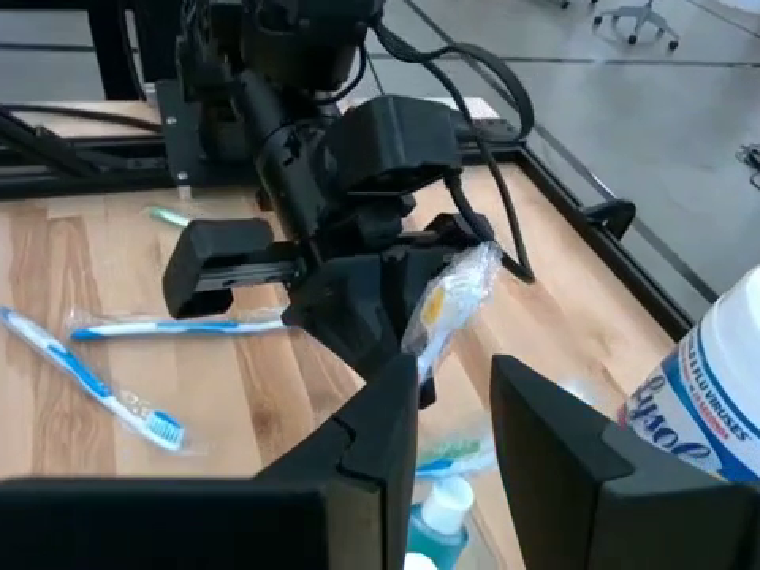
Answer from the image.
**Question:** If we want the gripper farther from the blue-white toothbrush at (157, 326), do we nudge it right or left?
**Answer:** Right.

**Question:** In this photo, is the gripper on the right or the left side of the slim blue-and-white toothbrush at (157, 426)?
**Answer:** Right.

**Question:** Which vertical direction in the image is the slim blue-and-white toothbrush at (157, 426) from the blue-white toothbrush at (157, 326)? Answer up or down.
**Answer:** Down.

